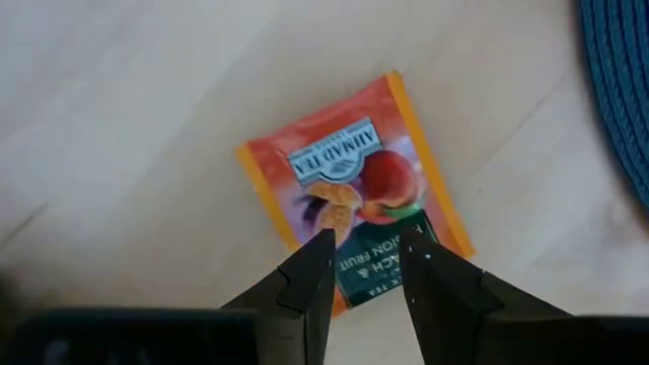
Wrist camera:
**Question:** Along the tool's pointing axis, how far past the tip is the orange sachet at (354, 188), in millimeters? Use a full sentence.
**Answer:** Along the gripper's pointing direction, the orange sachet at (354, 188) lies ahead of the fingertips by 19 millimeters.

